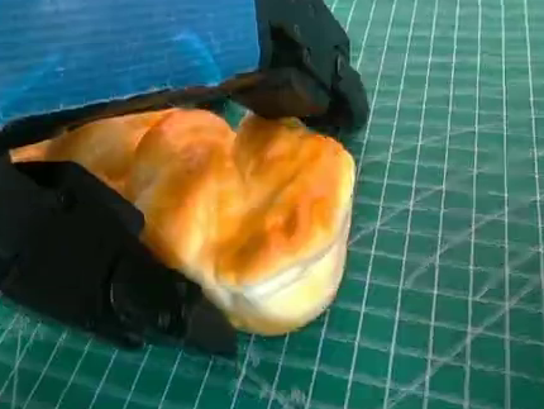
is there a long golden bread here
yes
